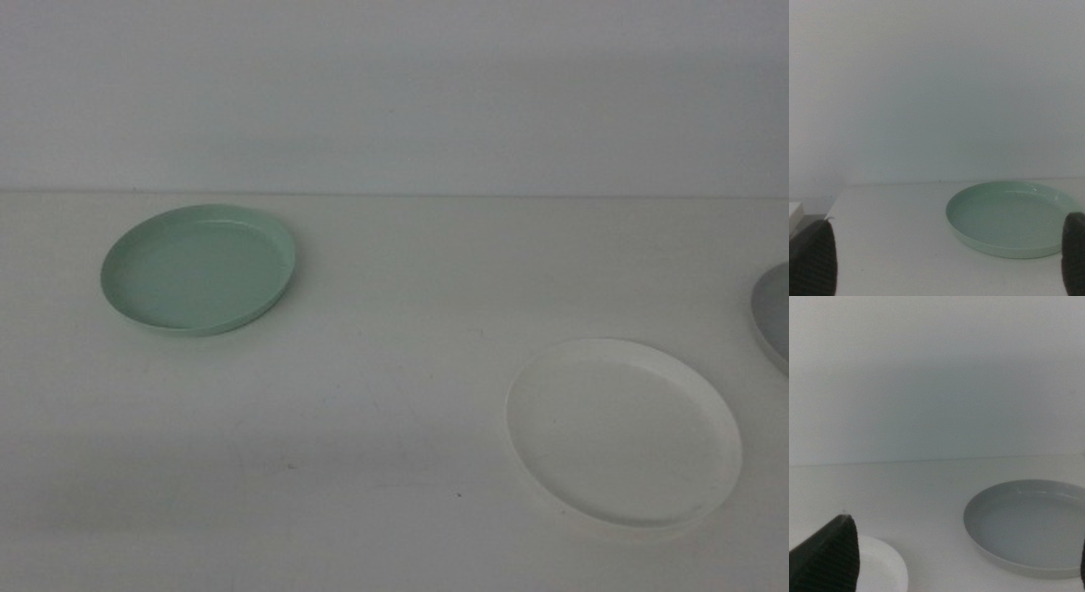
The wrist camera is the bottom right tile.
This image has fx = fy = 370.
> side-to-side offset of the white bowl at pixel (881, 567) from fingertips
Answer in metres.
It comes to 0.080 metres to the left.
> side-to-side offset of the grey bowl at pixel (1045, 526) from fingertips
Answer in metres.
It comes to 0.111 metres to the right.
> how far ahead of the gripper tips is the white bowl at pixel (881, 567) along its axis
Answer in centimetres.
Approximately 22.7 centimetres.
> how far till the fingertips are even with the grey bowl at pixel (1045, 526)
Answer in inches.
Around 11.9 inches to go.
